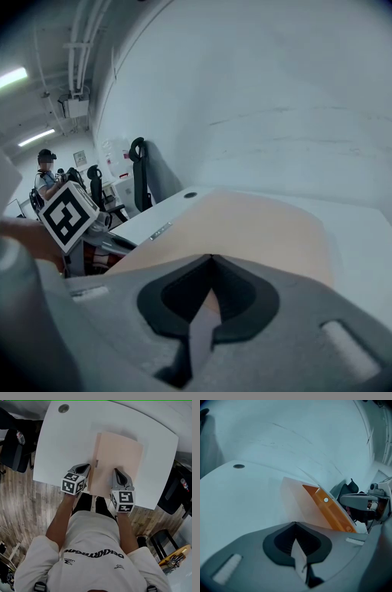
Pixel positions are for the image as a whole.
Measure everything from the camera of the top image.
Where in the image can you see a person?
[44, 180]

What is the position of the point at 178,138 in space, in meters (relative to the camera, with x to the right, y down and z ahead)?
(-0.109, -0.340, 0.654)

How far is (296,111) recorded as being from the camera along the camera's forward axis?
236mm

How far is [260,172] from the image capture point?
0.413m

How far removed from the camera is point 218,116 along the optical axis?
0.436m

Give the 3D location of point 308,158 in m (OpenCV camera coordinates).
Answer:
(0.371, -0.131, 0.270)

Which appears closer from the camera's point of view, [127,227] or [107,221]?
[107,221]

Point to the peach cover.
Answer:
(258, 222)

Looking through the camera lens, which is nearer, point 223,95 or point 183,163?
point 223,95

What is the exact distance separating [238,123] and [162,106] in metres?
0.535

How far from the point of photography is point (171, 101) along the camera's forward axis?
0.568 m

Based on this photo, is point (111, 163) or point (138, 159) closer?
point (138, 159)

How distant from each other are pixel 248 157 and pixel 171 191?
688mm

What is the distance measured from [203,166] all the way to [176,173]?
0.264 meters

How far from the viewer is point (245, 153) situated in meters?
0.424

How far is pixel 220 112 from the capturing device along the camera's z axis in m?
0.422

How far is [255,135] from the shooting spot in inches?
14.44

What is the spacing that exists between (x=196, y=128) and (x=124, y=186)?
1134 mm

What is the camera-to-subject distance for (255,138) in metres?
0.374
